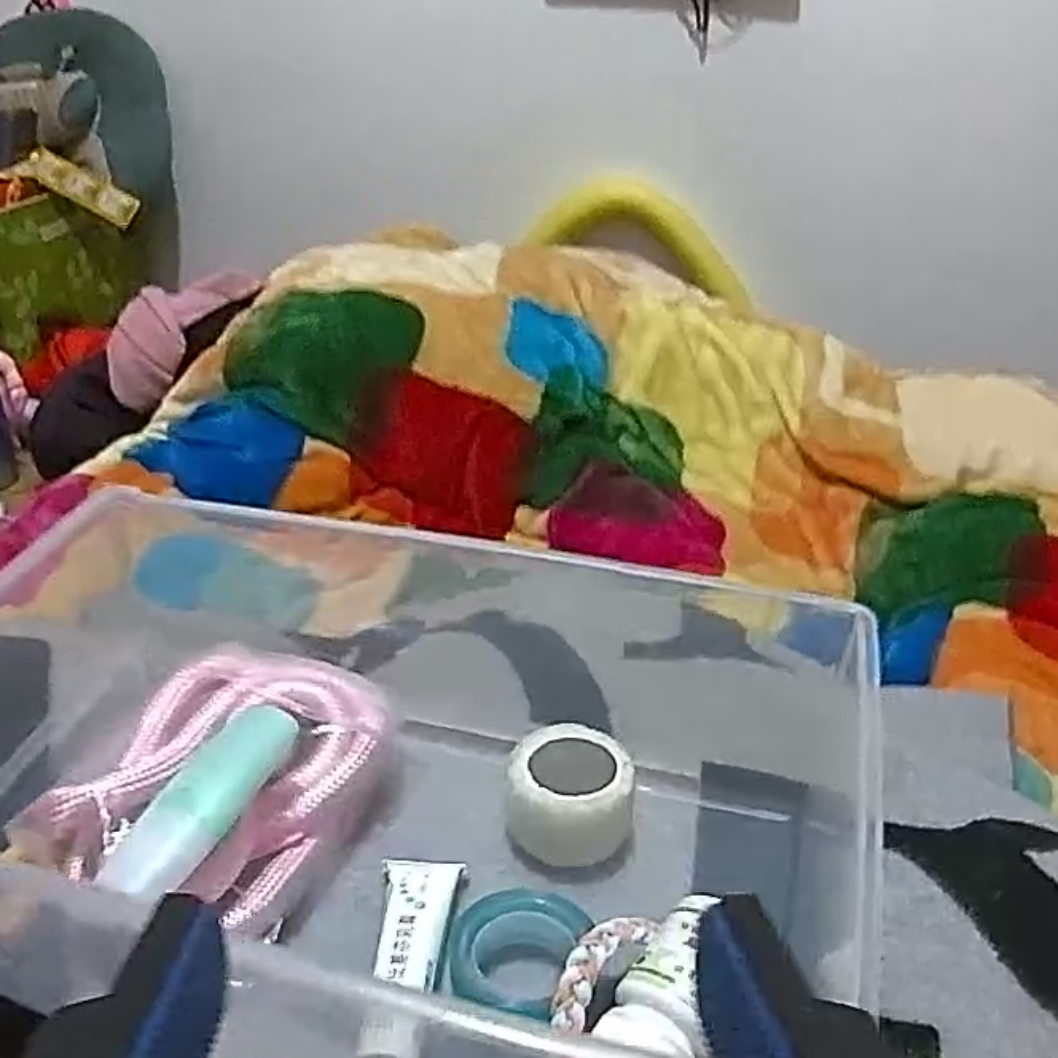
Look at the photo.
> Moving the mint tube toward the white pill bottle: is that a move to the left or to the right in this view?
Right
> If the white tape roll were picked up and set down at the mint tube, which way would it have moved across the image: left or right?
Left
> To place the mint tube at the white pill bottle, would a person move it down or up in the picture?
Down
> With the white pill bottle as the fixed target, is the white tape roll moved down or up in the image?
Down
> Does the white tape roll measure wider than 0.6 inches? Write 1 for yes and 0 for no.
1
